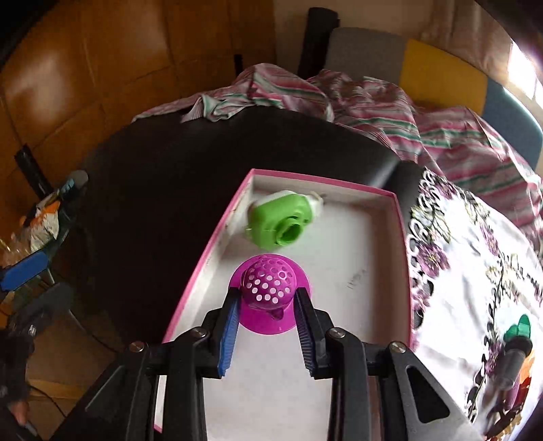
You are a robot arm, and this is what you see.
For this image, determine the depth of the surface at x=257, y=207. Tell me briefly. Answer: Approximately 18.6 centimetres.
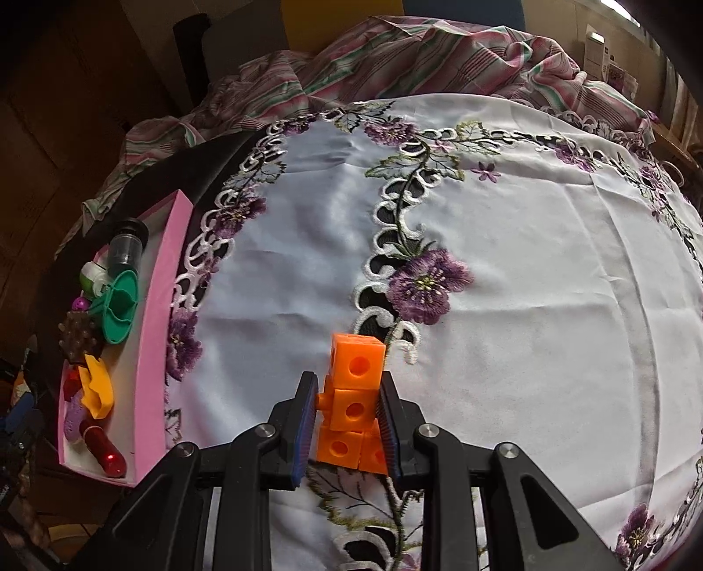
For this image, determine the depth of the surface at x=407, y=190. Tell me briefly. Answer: Approximately 21.7 centimetres.
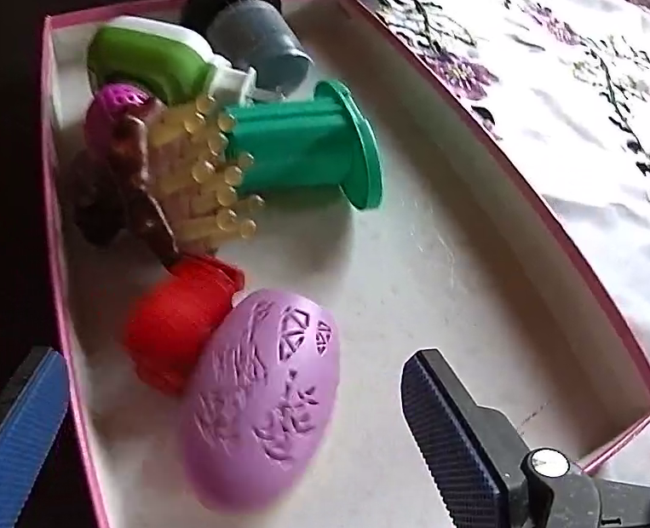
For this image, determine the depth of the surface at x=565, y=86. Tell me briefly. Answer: Approximately 36.5 centimetres.
